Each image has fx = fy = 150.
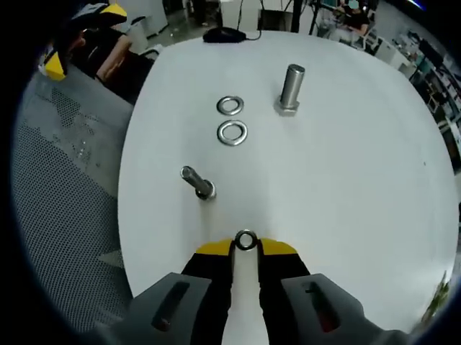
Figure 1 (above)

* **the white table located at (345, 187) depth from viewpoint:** 14.7 cm.
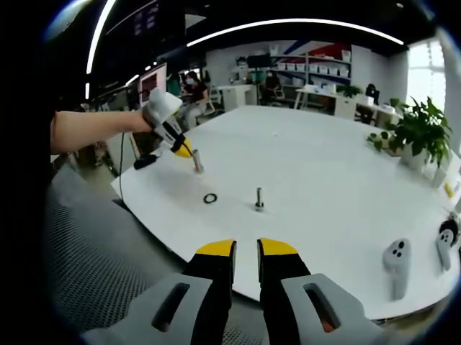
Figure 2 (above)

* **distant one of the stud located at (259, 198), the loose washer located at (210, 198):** The loose washer.
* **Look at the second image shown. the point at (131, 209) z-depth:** 34.9 cm.
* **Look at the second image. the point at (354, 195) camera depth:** 32.8 cm.
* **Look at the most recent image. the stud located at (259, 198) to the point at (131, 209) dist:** 36.3 cm.
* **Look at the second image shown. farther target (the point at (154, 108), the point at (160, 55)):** The point at (160, 55).
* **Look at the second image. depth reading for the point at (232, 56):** 470.9 cm.
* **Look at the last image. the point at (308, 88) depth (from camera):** 260.3 cm.
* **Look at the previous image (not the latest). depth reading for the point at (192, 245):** 13.3 cm.
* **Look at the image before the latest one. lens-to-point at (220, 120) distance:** 18.1 cm.
